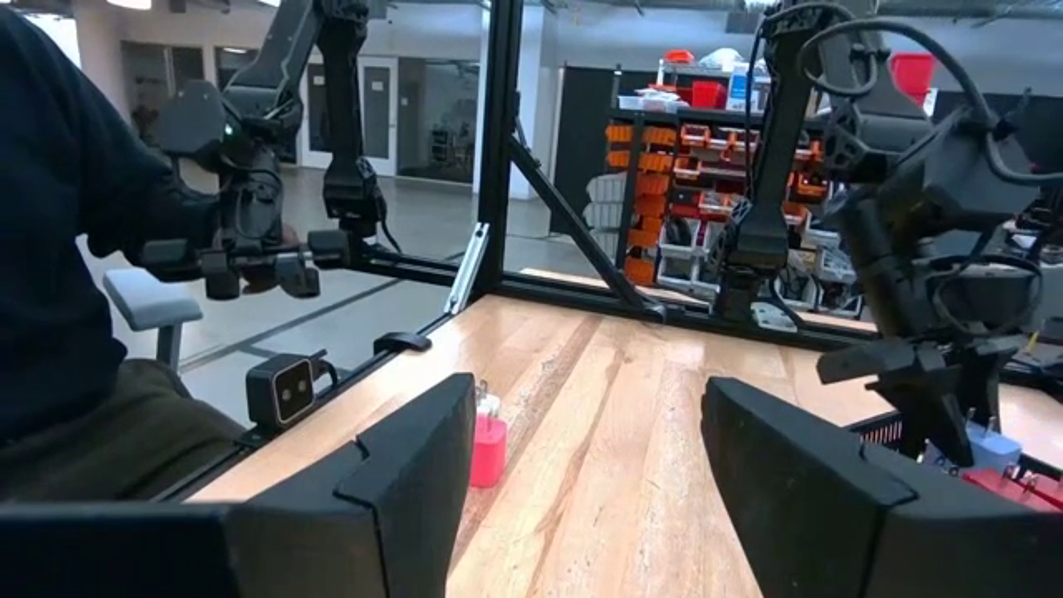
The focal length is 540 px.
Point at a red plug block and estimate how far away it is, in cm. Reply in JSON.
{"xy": [489, 439], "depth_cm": 38.5}
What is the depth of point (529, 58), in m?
4.26
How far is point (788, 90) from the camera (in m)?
0.61
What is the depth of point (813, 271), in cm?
199.6
